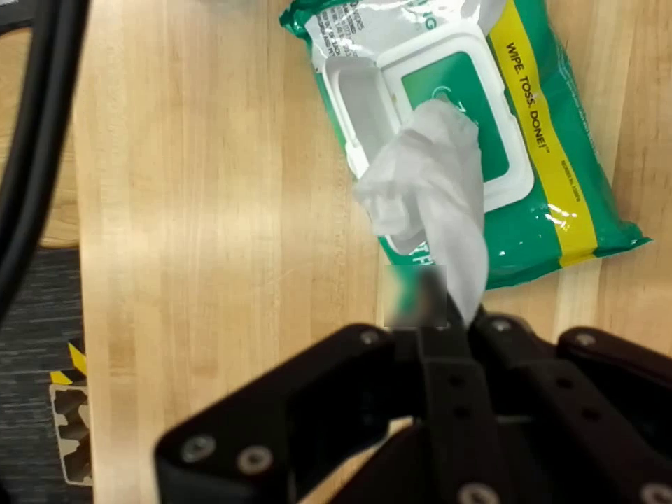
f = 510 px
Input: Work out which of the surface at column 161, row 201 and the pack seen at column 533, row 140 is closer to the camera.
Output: pack seen at column 533, row 140
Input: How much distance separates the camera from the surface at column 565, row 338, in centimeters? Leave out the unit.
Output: 12.3
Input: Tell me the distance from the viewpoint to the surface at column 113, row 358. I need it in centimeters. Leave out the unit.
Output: 48.2
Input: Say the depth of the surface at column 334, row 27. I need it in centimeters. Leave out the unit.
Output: 32.2
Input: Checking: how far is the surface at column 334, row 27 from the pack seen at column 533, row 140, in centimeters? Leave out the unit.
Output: 14.2
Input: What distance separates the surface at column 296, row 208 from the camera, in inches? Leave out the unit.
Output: 16.1
